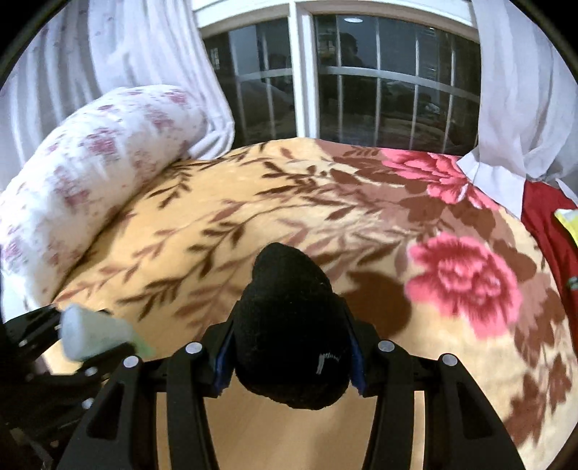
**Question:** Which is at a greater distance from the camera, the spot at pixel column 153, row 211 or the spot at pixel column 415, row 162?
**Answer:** the spot at pixel column 415, row 162

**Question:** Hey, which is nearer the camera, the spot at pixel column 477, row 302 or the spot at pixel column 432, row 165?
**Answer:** the spot at pixel column 477, row 302

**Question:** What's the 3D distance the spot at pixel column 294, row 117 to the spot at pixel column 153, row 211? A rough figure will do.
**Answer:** 494 mm

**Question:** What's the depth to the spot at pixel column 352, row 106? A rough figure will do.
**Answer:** 526 mm

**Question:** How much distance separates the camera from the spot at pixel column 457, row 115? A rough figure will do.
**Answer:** 411 mm

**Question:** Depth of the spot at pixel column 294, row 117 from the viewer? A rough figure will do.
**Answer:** 603 mm

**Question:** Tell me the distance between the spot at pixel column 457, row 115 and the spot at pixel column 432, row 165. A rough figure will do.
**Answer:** 230 mm

